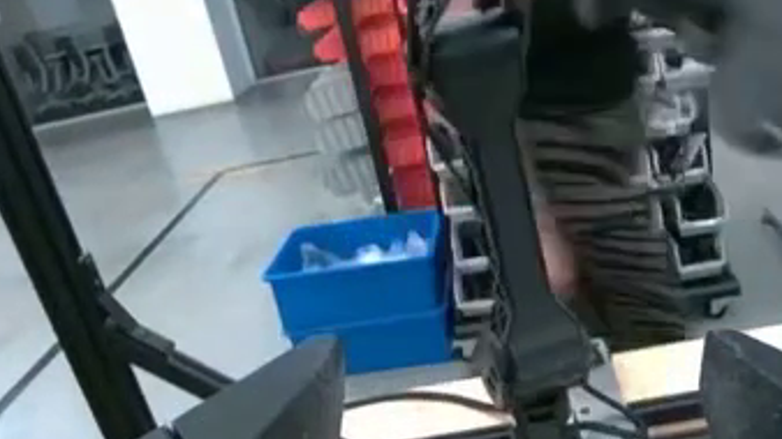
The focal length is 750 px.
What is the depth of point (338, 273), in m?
2.308
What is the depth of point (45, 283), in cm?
59.2
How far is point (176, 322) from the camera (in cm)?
301.4
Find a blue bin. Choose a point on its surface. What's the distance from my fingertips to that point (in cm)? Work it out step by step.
Where the fingertips would meet: pixel (519, 361), depth ≈ 10.9 cm
Blue bin: pixel (343, 296), depth ≈ 233.3 cm
Ahead = object depth - fingertip depth = 233.3 - 10.9 = 222.4 cm
Right of the fingertips ≈ -33.2 cm
Down from the fingertips ≈ 17.9 cm
Distance = √(ahead² + right² + down²) = √(222.4² + (-33.2)² + 17.9²) = 225.6 cm
